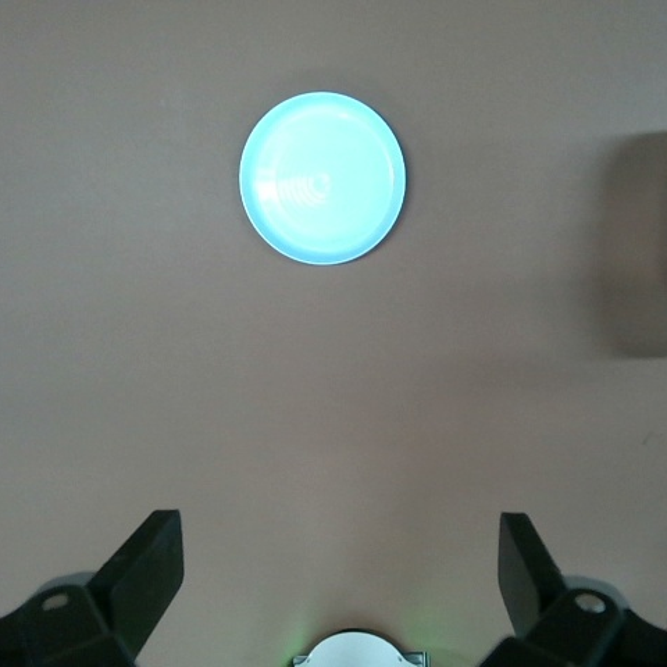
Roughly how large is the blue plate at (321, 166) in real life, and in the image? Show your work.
True size ≈ 18.7 cm
Edge pixels: (262, 118), (383, 238)
Apparent size = √((383 - 262)² + (238 - 118)²) = 170 px
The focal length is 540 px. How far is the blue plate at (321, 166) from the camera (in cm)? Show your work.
Depth = focal length · true size / apparent size = 540 · 18.7 / 170 = 59.4 cm
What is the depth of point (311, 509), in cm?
70.3
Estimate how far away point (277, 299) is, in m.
0.646
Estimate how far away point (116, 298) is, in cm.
65.2
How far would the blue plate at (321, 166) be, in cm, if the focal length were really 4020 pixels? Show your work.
Depth = focal length · true size / apparent size = 4020 · 18.7 / 170 = 442.2 cm
